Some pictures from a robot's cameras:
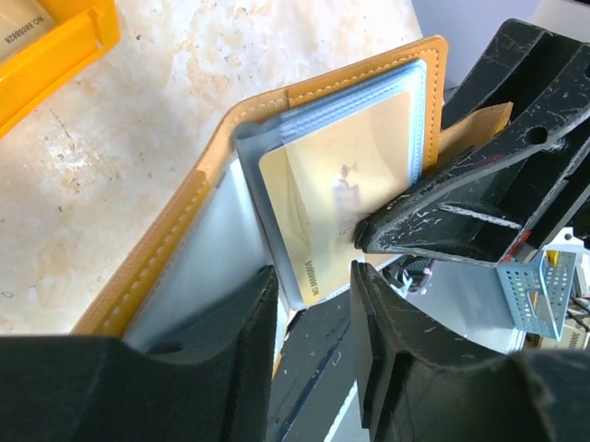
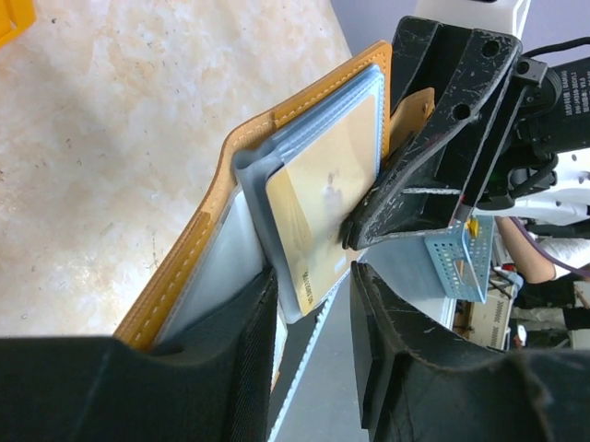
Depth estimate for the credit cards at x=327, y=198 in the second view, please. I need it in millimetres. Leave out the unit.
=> 142
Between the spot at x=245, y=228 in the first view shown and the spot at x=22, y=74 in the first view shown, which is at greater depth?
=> spot at x=22, y=74 in the first view shown
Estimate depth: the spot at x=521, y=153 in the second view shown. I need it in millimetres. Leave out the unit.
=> 293
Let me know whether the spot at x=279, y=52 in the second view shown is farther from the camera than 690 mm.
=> no
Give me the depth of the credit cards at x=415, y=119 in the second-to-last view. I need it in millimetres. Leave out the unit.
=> 133
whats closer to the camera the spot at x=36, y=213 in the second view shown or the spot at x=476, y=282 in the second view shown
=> spot at x=36, y=213 in the second view shown
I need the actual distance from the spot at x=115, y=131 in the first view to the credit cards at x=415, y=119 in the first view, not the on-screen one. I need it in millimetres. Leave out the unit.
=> 211
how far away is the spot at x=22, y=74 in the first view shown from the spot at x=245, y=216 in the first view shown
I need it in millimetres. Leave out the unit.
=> 156
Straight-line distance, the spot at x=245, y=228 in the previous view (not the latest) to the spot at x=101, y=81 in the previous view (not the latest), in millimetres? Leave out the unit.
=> 204
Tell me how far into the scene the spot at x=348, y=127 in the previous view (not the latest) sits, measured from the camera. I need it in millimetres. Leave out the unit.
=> 121
